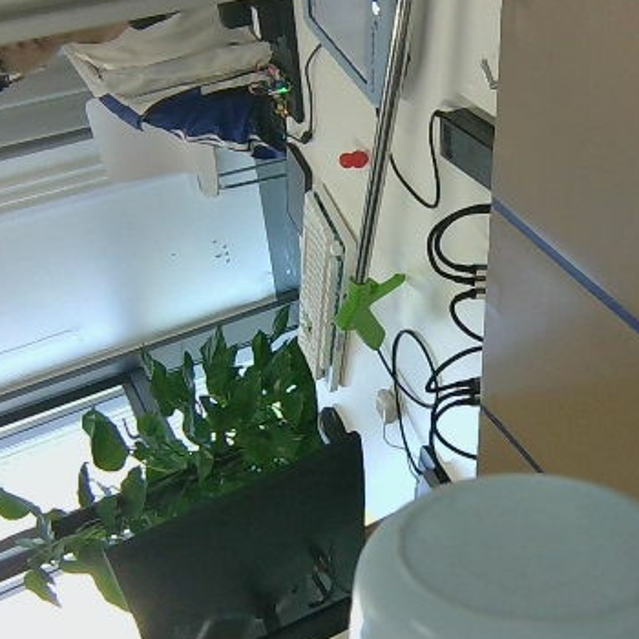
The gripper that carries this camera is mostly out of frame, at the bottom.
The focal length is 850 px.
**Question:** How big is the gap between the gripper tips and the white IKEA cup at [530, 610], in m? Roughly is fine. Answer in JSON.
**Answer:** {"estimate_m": 0.04}

